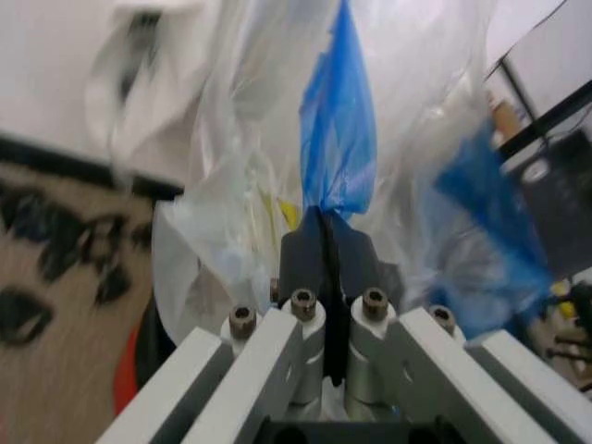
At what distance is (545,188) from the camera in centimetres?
63.6

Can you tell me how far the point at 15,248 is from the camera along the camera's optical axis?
0.447 metres

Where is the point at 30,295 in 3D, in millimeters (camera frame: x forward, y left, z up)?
(439, 386, -79)

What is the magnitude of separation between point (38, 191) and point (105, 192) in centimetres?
9.8

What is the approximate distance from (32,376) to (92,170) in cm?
26.0

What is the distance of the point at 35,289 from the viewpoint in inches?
17.53

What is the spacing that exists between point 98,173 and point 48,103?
12.8cm

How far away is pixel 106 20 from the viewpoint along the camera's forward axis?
14.46 inches

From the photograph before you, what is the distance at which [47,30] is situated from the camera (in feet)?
1.197

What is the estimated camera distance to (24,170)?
0.488m

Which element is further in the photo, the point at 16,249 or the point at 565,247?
the point at 565,247

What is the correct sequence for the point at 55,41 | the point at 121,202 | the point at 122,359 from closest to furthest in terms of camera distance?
1. the point at 55,41
2. the point at 122,359
3. the point at 121,202

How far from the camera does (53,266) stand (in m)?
0.470

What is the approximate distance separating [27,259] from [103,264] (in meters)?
0.099

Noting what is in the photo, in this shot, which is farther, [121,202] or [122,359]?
[121,202]

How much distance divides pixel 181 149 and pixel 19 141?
0.772 ft

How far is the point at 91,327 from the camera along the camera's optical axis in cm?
47.4

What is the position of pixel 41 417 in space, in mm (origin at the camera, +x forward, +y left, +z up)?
(401, 337, -194)

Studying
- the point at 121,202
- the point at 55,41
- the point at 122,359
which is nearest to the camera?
the point at 55,41

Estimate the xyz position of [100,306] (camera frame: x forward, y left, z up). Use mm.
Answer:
(493, 318, -102)

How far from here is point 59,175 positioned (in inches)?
20.37

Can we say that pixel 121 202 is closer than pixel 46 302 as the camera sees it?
No

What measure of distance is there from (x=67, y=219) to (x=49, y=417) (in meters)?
0.232
